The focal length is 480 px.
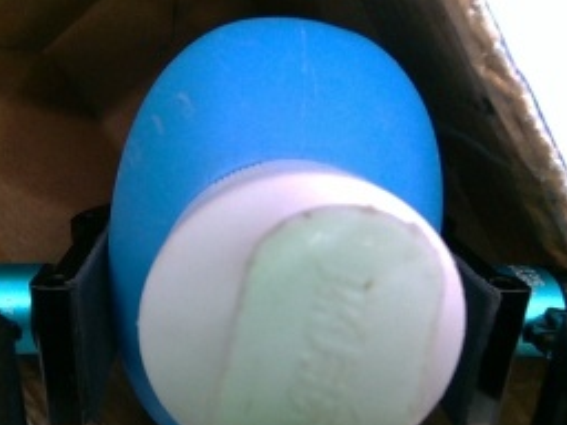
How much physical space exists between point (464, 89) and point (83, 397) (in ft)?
0.250

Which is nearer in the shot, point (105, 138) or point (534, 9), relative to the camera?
point (105, 138)

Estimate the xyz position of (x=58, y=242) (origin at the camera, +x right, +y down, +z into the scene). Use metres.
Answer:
(-0.053, 0.007, 0.107)

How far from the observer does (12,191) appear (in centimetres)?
11.3

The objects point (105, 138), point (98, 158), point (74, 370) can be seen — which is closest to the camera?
point (74, 370)

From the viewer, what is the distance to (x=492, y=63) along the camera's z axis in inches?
2.84

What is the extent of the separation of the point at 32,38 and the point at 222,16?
8.3 cm

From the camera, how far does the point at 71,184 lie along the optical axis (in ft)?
0.488

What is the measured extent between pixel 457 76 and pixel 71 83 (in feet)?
0.612

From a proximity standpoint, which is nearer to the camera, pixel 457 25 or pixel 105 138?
pixel 457 25

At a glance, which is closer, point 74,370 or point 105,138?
point 74,370

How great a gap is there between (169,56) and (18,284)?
172 millimetres

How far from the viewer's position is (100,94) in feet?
0.718

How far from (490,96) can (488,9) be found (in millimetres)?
12

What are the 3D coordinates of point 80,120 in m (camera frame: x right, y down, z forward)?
(-0.086, -0.039, 0.196)

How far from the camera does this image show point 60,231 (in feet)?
0.384

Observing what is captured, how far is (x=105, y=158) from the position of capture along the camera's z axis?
0.643 ft

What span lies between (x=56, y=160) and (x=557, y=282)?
5.41 inches

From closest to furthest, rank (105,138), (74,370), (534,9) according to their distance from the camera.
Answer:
(74,370) → (105,138) → (534,9)

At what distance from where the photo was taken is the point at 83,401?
0.224ft

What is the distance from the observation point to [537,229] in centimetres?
7.7

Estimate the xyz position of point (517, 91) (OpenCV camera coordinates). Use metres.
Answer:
(0.032, -0.017, 0.073)

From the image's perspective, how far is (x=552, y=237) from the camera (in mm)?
83
